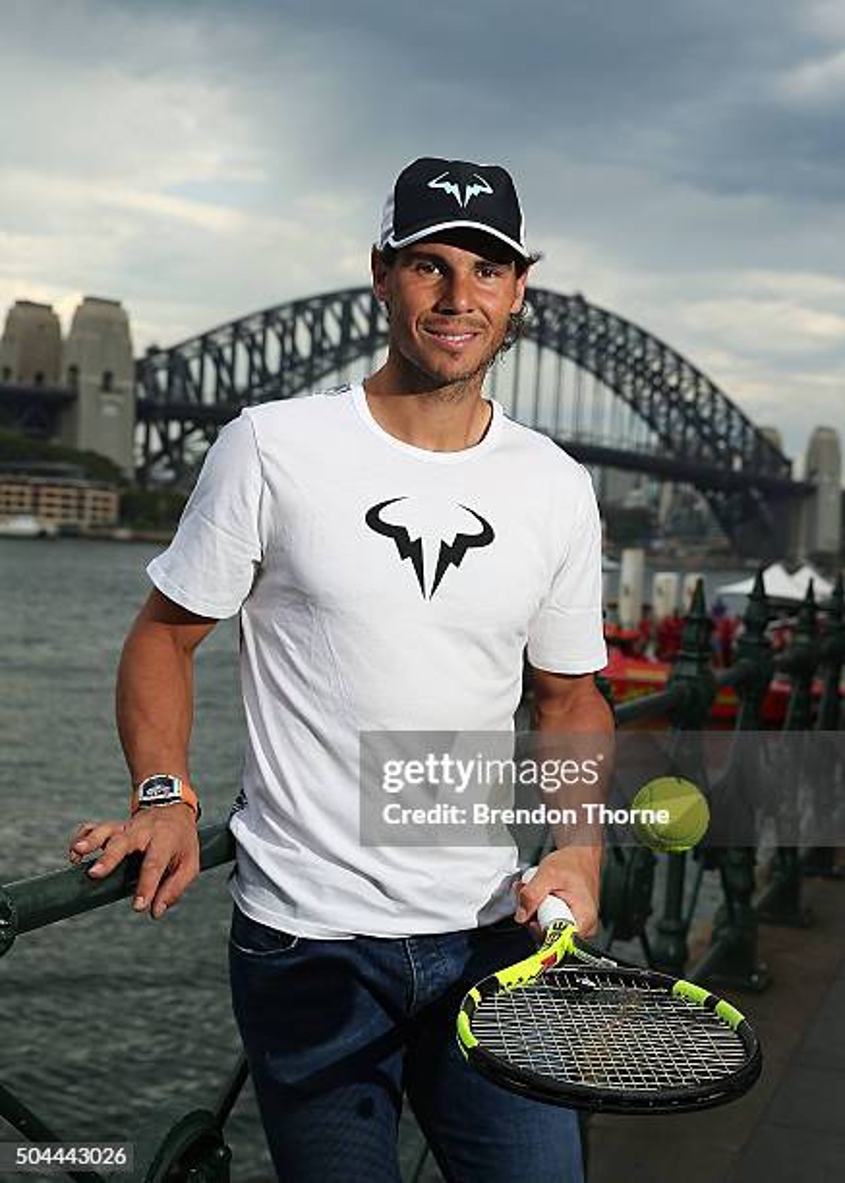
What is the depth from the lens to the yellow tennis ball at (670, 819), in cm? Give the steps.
Edges: (630, 815), (710, 815)
Actual size across the line of sight: about 15.2 cm
Size in pixels = 710 - 630 = 80 px
Focal length: about 1520 px
Depth = focal length * actual size / size in pixels = 1520 * 15.2 / 80 = 288.8 cm
